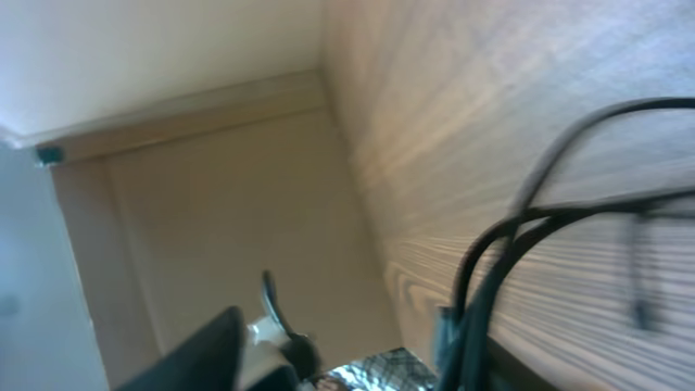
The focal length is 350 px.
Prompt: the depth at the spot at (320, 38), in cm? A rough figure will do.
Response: 84 cm

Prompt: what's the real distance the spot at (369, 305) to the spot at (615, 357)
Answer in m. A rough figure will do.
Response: 0.69 m

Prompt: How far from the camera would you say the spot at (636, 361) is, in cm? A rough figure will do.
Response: 24 cm

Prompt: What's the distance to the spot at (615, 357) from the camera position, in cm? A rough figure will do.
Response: 26 cm

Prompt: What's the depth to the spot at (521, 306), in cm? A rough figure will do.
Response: 35 cm

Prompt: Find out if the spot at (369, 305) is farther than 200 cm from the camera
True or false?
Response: False

